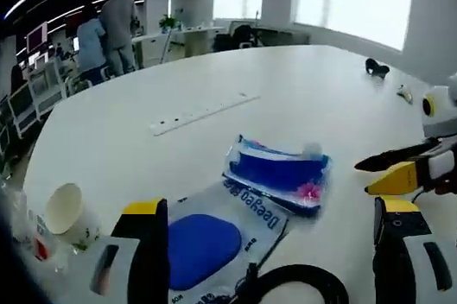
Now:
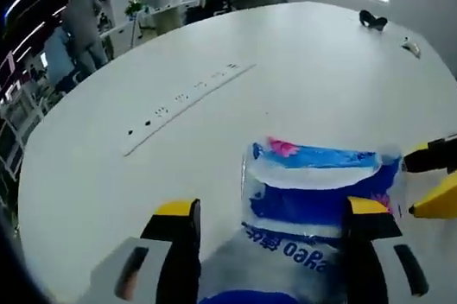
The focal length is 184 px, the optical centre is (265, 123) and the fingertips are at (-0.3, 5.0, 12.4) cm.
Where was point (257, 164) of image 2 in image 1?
[239, 144]
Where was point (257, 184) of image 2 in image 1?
[237, 153]
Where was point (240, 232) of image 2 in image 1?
[220, 182]
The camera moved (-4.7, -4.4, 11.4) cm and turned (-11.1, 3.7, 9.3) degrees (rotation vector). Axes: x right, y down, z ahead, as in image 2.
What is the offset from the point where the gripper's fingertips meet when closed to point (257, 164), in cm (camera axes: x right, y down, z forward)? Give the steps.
Same point in image 1: (239, 144)
Lens distortion: small
Without the rotation = (239, 144) rotated by (11.1, -3.7, -9.3) degrees = (228, 113)
Shift in y = 113 - 164 = -51 px
Pixels from centre = 113 - 123 = -10 px
Depth = (focal length · move down - pixels from centre · move ahead) / shift = (184 · (-4.4) - (-10) · 11.4) / (-51) = (-809.6 - (-114)) / (-51) = -695.6 / (-51) = 13.6 cm
Right of the camera = (x - centre x) · depth / focal length = (257 - 265) · 13.6 / 184 = -0.6 cm
Down from the camera = (y - centre y) · depth / focal length = (164 - 123) · 13.6 / 184 = 3.0 cm
From the fingertips = (right, down, depth) - fingertips = (-0.6, 3.0, 13.6) - (-0.3, 5.0, 12.4) = (-0.3, -2.0, 1.2) cm
Between the fingers? no
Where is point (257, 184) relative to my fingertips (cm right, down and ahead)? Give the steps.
Same point in image 1: (237, 153)
Lens distortion: small
Without the rotation = (237, 153) rotated by (11.1, -3.7, -9.3) degrees = (228, 122)
Shift in y = 122 - 184 = -62 px
Pixels from centre = 122 - 123 = -1 px
Depth = (focal length · move down - pixels from centre · move ahead) / shift = (184 · (-4.4) - (-1) · 11.4) / (-62) = (-809.6 - (-11.4)) / (-62) = -798.2 / (-62) = 12.9 cm
Right of the camera = (x - centre x) · depth / focal length = (257 - 265) · 12.9 / 184 = -0.6 cm
Down from the camera = (y - centre y) · depth / focal length = (184 - 123) · 12.9 / 184 = 4.3 cm
From the fingertips = (right, down, depth) - fingertips = (-0.6, 4.3, 12.9) - (-0.3, 5.0, 12.4) = (-0.3, -0.7, 0.5) cm
Between the fingers? yes
